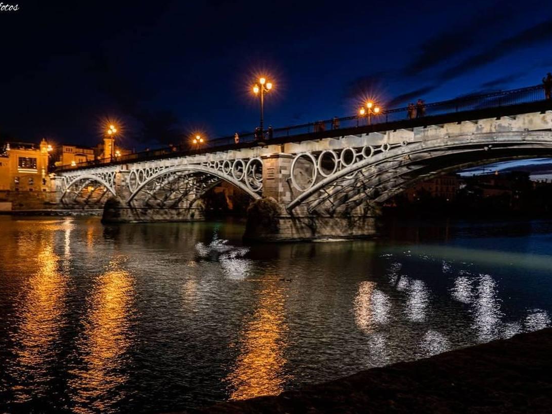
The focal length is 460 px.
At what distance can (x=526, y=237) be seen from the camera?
133 feet

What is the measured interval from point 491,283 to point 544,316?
16.8 feet

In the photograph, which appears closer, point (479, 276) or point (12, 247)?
point (479, 276)

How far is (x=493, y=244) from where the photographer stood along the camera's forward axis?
32744mm

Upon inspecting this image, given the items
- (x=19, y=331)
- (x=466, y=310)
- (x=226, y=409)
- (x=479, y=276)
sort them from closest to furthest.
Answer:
(x=226, y=409), (x=19, y=331), (x=466, y=310), (x=479, y=276)

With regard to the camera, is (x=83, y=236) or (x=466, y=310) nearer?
(x=466, y=310)

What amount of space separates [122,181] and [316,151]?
3494 centimetres

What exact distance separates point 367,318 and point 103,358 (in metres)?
5.65

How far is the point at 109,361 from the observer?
24.7ft

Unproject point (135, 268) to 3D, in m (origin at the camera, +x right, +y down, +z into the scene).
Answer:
(-5.55, 2.44, 18.59)

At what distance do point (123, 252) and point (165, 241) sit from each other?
7.39 metres

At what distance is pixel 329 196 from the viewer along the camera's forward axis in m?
30.2

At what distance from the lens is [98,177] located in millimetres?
65822

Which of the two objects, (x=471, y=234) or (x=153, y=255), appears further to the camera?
(x=471, y=234)

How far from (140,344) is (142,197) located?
4946cm

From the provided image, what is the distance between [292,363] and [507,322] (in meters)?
5.77

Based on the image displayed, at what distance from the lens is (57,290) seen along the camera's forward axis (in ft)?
44.8

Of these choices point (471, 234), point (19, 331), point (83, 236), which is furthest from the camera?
point (471, 234)

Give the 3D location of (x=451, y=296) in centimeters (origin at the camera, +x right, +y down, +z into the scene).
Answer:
(518, 263, 1338)

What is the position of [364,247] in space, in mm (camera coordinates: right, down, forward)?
(5522, 2496, 28448)

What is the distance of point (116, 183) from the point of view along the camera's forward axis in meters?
58.2

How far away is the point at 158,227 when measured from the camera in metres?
47.9

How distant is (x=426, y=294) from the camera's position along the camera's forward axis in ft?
44.7
